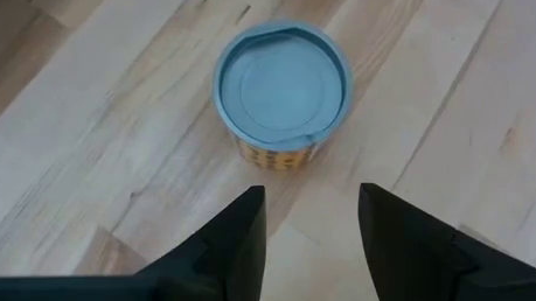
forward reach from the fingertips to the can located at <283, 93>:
8.2 centimeters.
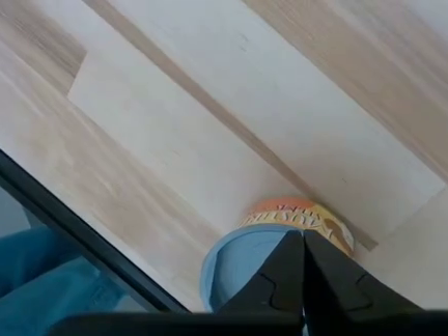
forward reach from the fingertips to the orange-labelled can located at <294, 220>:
3.0 centimeters.
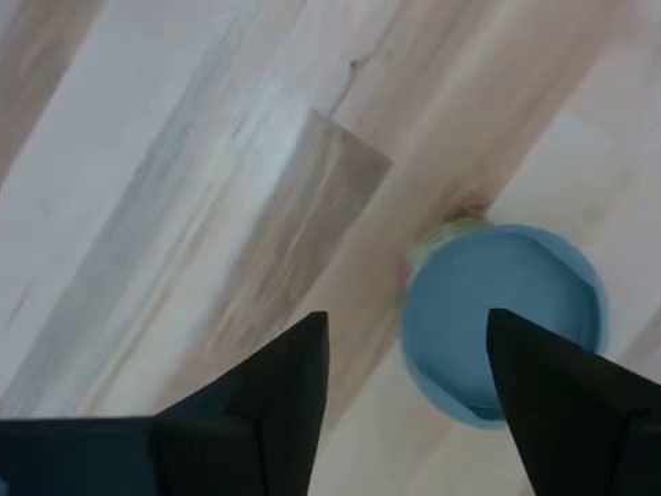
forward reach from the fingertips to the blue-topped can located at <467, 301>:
3.1 centimeters.
